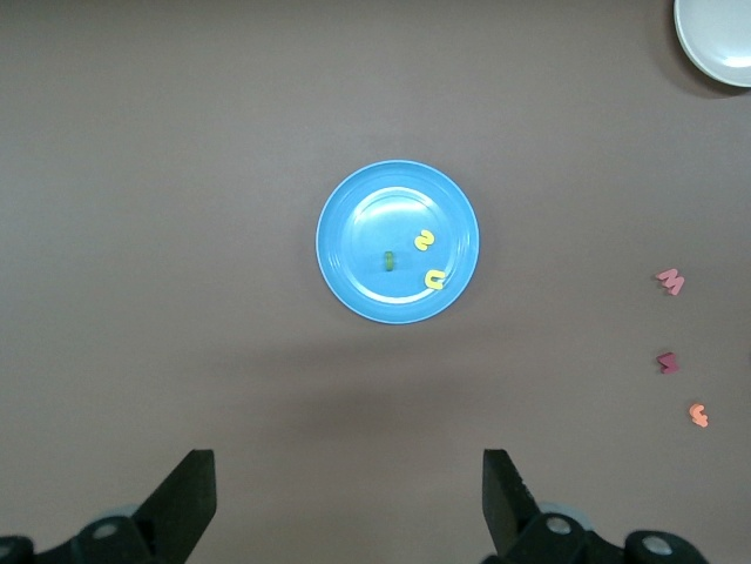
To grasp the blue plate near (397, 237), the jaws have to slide right.
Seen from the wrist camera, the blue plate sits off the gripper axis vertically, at 9 centimeters up.
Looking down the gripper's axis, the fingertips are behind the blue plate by 42 centimeters.
